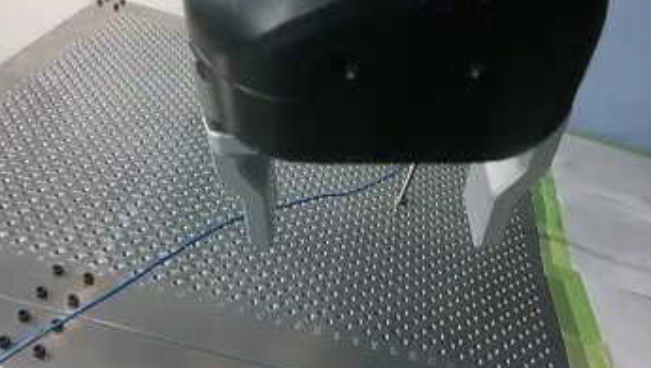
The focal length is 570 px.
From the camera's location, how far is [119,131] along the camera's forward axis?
0.762 metres

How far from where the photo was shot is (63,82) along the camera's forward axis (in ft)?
2.701

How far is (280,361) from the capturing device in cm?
52.7

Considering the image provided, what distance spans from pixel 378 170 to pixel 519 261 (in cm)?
23.2

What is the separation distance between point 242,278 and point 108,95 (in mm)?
385

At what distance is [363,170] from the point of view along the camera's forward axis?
0.821 meters

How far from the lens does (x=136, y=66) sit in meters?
0.909

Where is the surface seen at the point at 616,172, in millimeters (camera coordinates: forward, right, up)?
(1018, 514, 20)

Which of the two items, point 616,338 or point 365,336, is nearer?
point 365,336

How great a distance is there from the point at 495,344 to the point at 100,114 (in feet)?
1.899

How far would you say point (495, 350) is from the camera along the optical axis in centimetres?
60.1

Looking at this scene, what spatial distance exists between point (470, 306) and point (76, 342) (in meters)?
0.411

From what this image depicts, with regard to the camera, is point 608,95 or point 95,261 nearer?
point 95,261

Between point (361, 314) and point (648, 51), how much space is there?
1.093 meters

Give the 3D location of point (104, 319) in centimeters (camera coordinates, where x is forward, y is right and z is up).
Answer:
(52.0, -20.1, -12.4)

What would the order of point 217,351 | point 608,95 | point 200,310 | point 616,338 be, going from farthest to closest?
point 608,95, point 616,338, point 200,310, point 217,351

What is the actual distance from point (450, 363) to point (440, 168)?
37.0cm

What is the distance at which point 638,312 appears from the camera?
71.2 centimetres

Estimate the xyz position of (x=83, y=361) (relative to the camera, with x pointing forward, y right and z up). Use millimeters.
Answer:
(481, -204, -150)

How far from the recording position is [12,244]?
1.858 ft

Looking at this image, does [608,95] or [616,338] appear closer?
[616,338]

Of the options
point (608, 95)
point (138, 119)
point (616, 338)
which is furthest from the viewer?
point (608, 95)

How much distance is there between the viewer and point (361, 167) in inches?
32.52
